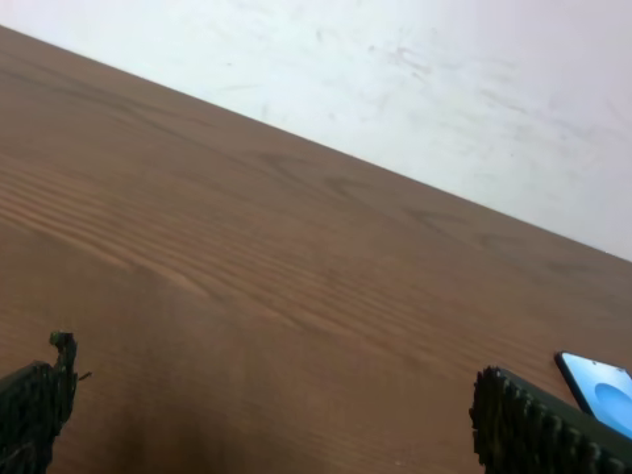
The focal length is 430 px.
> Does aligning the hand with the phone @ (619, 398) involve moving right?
Yes.
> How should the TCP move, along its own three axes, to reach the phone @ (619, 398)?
299mm right, then 212mm down, then 196mm forward.
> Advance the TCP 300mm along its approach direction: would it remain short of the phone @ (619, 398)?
No.
